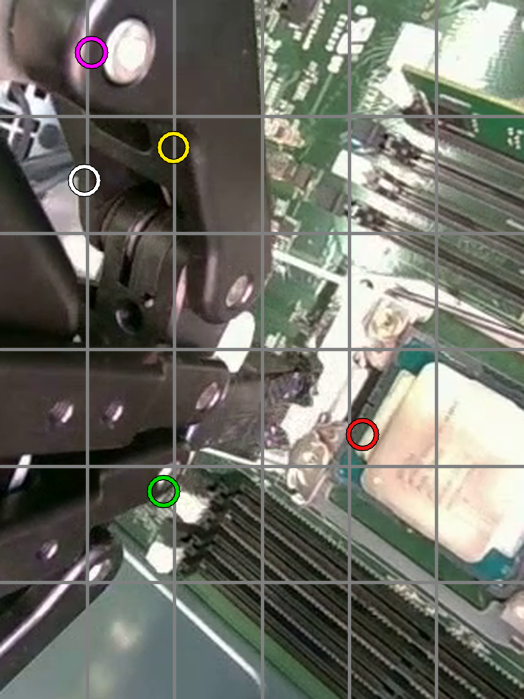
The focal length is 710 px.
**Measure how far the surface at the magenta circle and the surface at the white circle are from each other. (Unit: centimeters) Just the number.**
4.1

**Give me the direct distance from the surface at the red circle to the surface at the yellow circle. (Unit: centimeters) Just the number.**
13.4

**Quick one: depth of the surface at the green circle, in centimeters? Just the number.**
13.5

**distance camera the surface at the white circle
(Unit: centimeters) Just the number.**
10.4

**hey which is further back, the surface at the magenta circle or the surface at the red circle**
surface at the red circle

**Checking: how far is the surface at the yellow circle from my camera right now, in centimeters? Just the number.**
8.9

